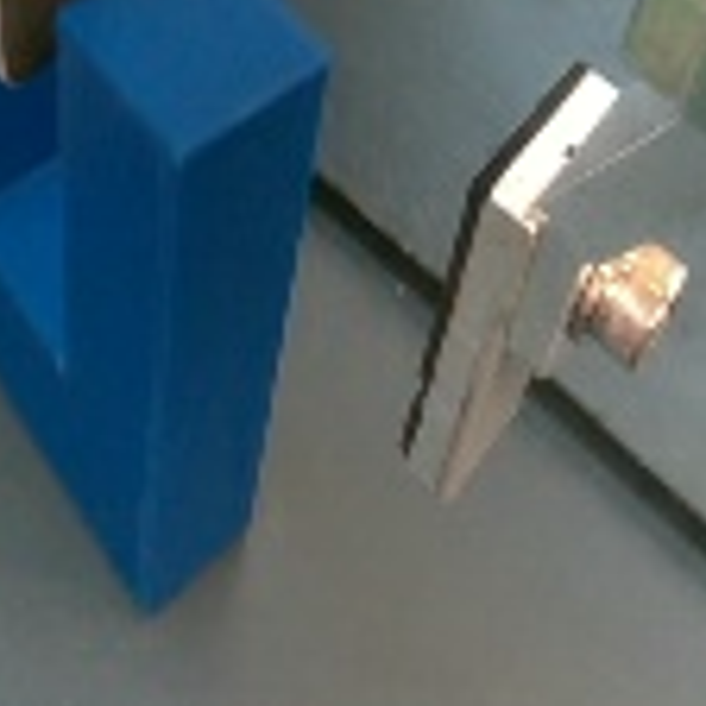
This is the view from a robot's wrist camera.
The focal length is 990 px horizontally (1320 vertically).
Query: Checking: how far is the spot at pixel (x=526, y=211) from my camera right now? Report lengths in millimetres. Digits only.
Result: 111
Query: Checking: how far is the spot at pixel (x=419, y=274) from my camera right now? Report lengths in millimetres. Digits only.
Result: 275
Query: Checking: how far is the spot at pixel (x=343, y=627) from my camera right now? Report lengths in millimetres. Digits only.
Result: 218
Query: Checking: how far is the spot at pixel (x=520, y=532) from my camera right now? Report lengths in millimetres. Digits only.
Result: 241
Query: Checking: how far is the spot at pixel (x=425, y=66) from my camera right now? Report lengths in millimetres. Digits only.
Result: 269
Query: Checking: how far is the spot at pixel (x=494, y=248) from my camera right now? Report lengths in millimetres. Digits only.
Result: 115
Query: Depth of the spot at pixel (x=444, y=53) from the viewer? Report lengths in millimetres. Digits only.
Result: 268
